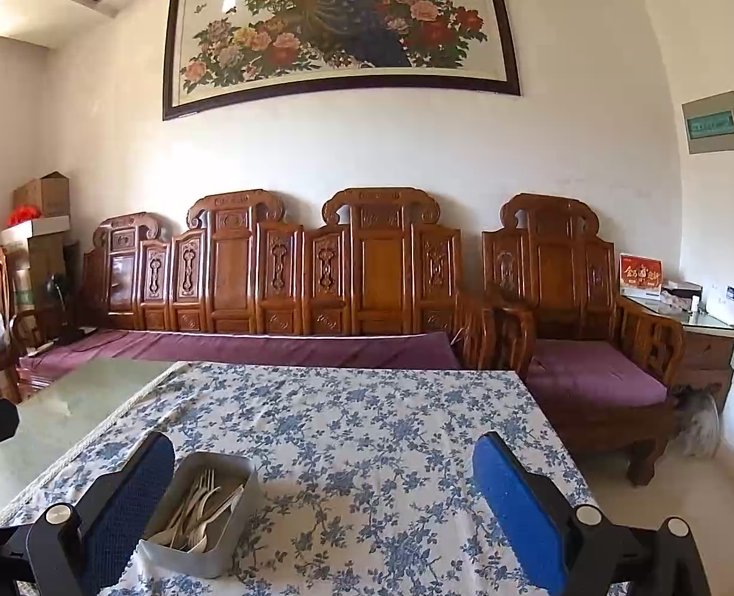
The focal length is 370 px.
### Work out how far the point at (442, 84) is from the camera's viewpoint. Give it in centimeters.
152.0 cm

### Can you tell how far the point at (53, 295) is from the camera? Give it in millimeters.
1506 mm

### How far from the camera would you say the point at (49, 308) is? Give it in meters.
1.470 m

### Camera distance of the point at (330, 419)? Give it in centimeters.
74.4 cm

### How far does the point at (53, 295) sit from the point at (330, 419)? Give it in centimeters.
184.5 cm

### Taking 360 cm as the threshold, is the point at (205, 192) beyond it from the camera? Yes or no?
No

